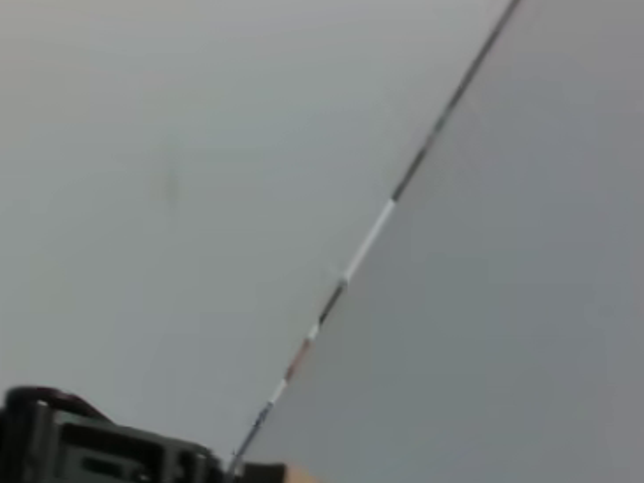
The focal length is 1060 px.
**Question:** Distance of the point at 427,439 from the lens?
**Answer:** 0.664 m

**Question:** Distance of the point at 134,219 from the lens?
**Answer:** 0.764 m

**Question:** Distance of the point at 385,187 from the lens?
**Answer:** 0.786 m

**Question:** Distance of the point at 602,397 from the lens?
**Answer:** 0.612 m

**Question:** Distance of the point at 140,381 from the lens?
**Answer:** 0.769 m

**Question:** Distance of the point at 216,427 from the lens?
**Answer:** 0.776 m

